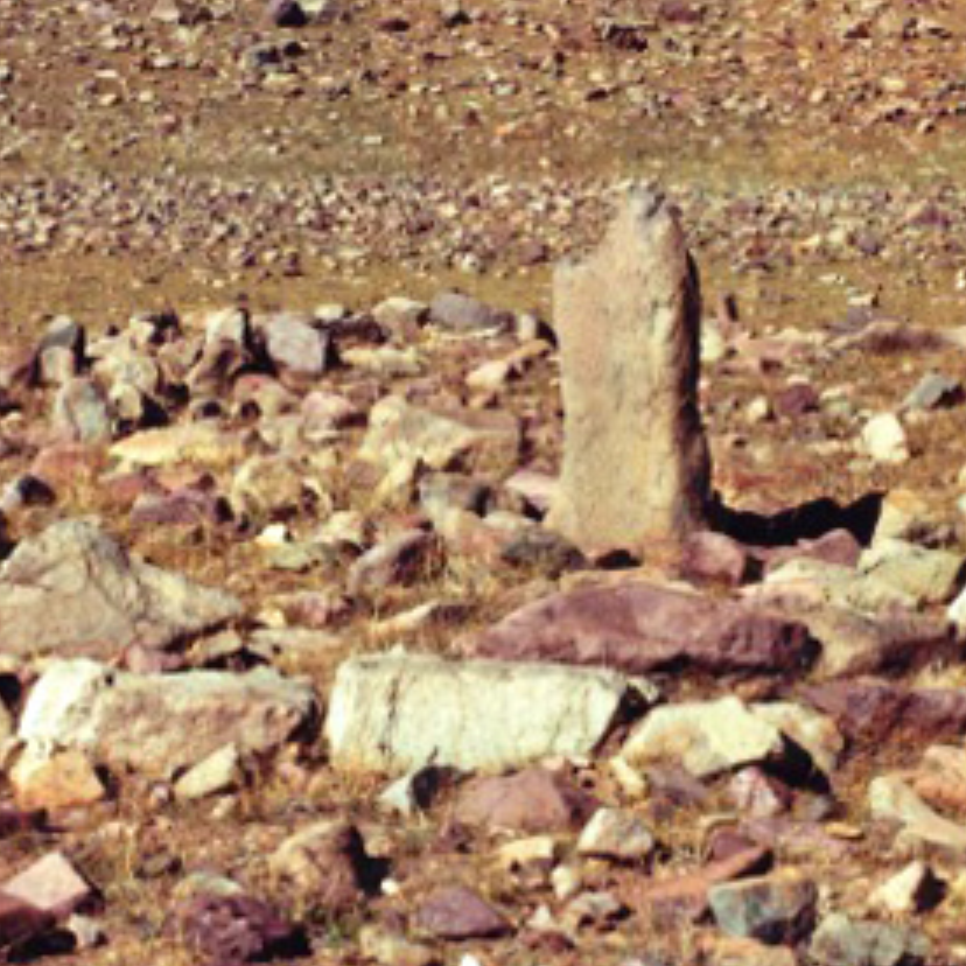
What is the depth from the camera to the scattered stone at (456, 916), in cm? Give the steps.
Opposite edges: (412, 921), (511, 922)
Physical size across the view ≈ 29.9 cm
Size in pixels = √((511 - 412)² + (922 - 921)²) = 99 px
Focal length ≈ 1900 px
Depth = focal length · physical size / size in pixels = 1900 · 29.9 / 99 = 573.8 cm
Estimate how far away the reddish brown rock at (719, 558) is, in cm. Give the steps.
Opposite edges: (677, 561), (752, 561)
Physical size across the view ≈ 35.6 cm
Size in pixels = 752 - 677 = 75 px
Depth = focal length · physical size / size in pixels = 1900 · 35.6 / 75 = 901.9 cm
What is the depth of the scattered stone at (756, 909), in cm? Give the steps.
Opposite edges: (707, 909), (818, 909)
Physical size across the view ≈ 33.4 cm
Size in pixels = 818 - 707 = 111 px
Depth = focal length · physical size / size in pixels = 1900 · 33.4 / 111 = 571.7 cm
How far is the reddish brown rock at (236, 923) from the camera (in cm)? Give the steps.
Opposite edges: (181, 928), (304, 931)
Physical size across the view ≈ 36.5 cm
Size in pixels = √((304 - 181)² + (931 - 928)²) = 123 px
Depth = focal length · physical size / size in pixels = 1900 · 36.5 / 123 = 563.8 cm
